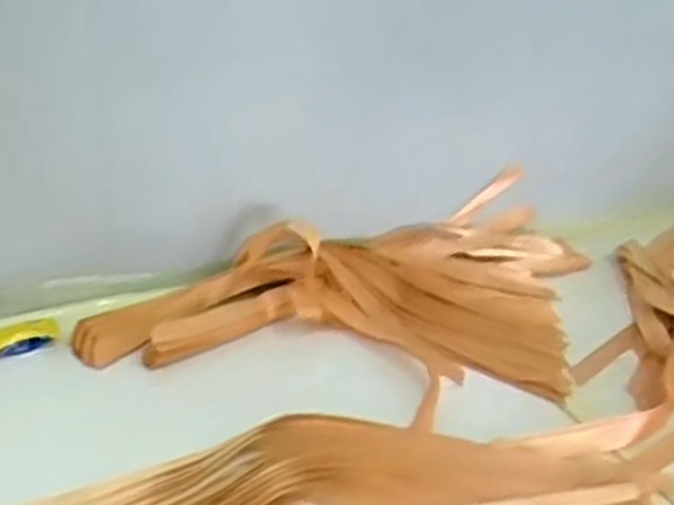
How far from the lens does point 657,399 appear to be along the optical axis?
28.89 inches

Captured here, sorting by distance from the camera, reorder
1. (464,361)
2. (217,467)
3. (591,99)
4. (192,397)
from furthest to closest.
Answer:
(591,99) > (464,361) > (192,397) > (217,467)

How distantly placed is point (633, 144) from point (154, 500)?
97.9 centimetres

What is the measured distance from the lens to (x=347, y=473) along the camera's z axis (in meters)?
0.64

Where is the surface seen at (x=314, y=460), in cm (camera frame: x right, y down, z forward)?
(-1.6, 14.3, 64.0)

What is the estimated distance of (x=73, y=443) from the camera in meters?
0.66

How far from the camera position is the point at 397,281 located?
85.1cm

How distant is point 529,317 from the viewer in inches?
32.53

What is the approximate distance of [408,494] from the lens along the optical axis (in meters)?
0.63

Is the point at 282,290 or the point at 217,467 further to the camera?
the point at 282,290

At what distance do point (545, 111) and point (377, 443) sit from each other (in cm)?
81.1

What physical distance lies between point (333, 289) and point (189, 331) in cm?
13.9

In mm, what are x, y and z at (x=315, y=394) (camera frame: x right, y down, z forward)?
(-17, 110, 718)

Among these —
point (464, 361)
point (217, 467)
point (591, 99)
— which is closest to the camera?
point (217, 467)

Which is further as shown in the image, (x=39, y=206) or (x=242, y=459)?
(x=39, y=206)

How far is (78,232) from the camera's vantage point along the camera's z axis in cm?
79.7

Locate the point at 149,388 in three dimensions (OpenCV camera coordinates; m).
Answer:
(-0.146, 0.106, 0.718)

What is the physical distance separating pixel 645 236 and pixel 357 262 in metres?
0.40

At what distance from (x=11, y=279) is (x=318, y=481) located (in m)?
0.33

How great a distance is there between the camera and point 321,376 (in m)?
0.74

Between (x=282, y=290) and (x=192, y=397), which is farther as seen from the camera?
(x=282, y=290)

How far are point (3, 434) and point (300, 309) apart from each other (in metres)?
0.27

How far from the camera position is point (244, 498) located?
1.990 ft
